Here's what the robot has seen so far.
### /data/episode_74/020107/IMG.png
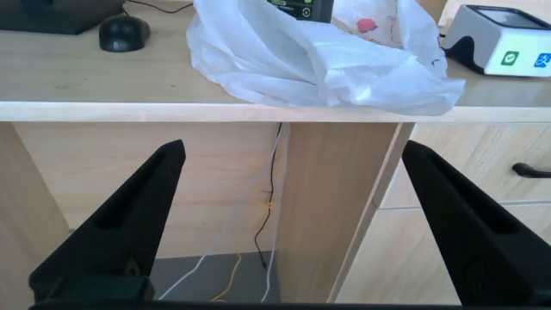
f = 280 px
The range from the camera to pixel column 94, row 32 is four hundred one millimetres.
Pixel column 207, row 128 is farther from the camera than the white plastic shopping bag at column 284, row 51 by five hundred forty-three millimetres.
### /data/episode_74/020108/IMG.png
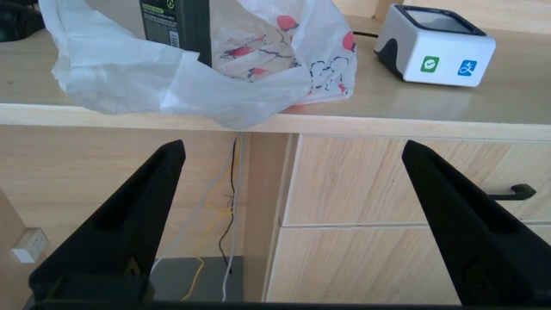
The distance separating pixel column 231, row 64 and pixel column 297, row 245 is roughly two hundred thirty-six millimetres.
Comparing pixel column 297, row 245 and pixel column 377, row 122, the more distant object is pixel column 297, row 245.
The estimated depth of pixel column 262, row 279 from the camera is four hundred seventy-one millimetres.
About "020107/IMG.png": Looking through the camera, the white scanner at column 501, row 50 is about three hundred forty-three millimetres away.
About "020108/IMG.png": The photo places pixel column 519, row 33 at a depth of five hundred eighty-one millimetres.
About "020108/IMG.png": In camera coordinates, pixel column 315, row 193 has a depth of three hundred twelve millimetres.
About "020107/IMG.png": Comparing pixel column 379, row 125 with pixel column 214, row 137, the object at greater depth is pixel column 214, row 137.
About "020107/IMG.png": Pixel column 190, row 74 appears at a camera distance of three hundred three millimetres.
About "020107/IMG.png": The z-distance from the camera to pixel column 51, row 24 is three hundred eighty-seven millimetres.
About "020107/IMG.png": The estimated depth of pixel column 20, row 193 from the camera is seven hundred twenty-two millimetres.
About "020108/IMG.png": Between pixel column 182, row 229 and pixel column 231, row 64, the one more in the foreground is pixel column 231, row 64.
